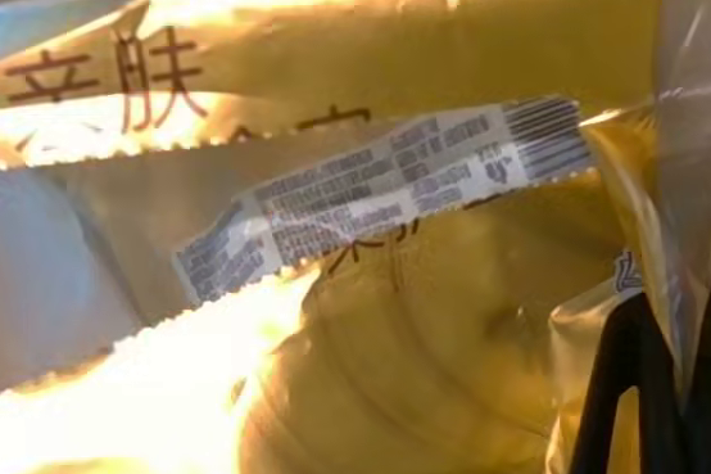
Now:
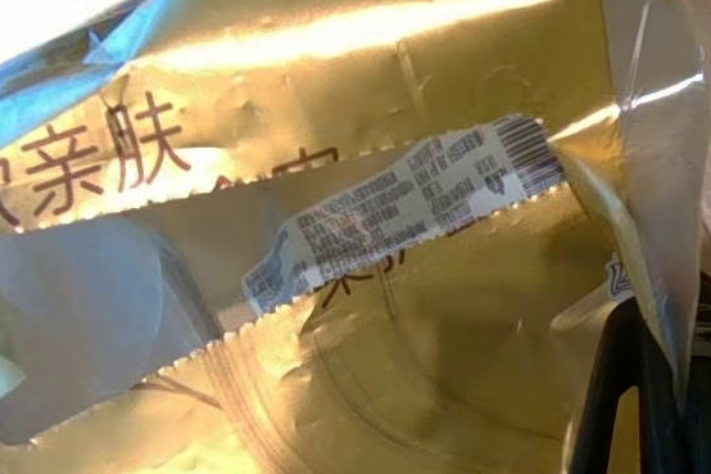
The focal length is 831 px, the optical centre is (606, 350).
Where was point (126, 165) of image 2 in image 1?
moved
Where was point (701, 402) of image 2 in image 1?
on the gripper
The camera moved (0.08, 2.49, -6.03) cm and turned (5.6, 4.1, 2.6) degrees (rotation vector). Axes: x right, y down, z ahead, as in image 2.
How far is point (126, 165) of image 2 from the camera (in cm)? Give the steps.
In image 1: it moved, so can't triangulate
Depth ≈ 12.0 cm
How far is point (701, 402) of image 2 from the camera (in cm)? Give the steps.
In image 1: it moves with the camera, so can't triangulate
Depth ≈ 10.4 cm
